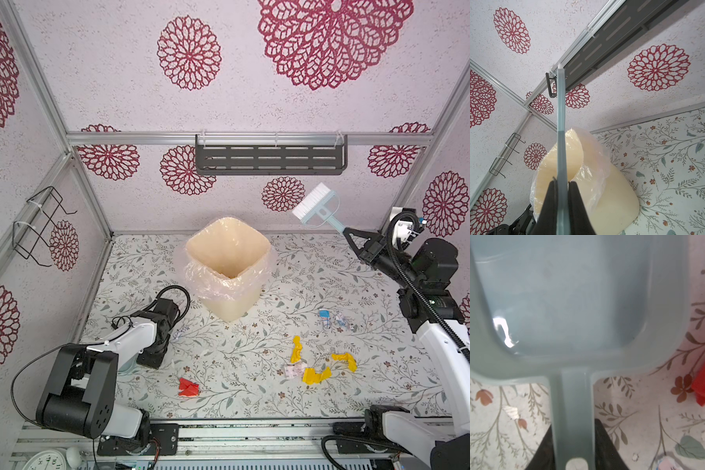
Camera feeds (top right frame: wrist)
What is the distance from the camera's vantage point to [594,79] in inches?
22.99

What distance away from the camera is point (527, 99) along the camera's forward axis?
0.825 metres

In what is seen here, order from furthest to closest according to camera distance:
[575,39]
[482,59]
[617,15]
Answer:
[482,59], [575,39], [617,15]

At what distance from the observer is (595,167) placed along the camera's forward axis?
0.315 metres

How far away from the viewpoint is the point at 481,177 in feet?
2.100

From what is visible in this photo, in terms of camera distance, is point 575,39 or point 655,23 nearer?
point 655,23

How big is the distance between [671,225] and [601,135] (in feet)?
1.472

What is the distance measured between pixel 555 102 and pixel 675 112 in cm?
56.9

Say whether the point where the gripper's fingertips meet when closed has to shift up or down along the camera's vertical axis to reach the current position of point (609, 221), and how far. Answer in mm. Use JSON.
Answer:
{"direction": "down", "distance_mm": 221}

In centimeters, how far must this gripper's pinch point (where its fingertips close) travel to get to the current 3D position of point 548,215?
3.2

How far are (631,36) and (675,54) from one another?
0.636 feet

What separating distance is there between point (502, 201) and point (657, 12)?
3.207ft

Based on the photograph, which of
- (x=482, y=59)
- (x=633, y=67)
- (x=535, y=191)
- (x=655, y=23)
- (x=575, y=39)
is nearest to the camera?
(x=655, y=23)

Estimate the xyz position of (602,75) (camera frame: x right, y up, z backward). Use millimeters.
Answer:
(58, 161, -560)

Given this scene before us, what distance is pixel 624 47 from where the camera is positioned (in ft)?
1.134

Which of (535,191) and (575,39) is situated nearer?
(535,191)

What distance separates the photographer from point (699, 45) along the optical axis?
1.346ft

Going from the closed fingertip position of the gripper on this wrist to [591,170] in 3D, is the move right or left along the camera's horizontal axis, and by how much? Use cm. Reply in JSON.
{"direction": "right", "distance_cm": 2.5}

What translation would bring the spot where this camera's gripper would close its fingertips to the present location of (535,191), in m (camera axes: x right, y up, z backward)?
(-0.143, -0.164, -0.293)

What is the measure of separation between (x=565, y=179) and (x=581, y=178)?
22.6cm

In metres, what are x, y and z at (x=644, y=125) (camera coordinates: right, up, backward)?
(0.232, -0.032, -0.611)

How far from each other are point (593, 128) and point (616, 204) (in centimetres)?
52.8

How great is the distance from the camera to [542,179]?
0.436 meters

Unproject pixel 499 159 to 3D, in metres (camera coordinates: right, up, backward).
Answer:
(-0.523, -0.235, -0.705)

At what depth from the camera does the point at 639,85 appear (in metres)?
0.552

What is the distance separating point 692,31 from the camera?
1.282 feet

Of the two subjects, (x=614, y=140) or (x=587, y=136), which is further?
(x=614, y=140)
